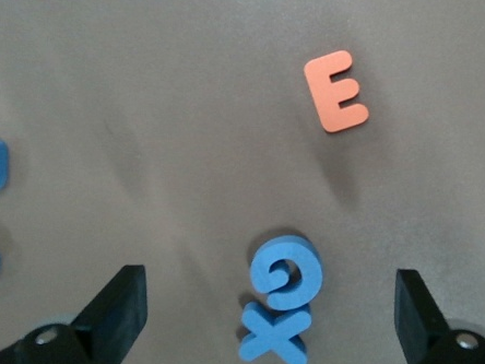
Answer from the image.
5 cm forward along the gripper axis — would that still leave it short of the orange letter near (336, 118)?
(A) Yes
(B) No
(B) No
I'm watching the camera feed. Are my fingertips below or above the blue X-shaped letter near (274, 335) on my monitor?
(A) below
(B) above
(B) above
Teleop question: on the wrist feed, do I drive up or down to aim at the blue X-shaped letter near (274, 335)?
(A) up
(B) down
(B) down
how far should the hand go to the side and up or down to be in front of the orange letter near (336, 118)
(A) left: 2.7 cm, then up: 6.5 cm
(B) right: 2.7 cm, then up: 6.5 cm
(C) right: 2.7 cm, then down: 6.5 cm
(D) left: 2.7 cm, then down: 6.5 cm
(B) right: 2.7 cm, then up: 6.5 cm
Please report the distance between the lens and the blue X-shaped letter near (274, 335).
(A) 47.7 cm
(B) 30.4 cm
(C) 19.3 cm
(C) 19.3 cm
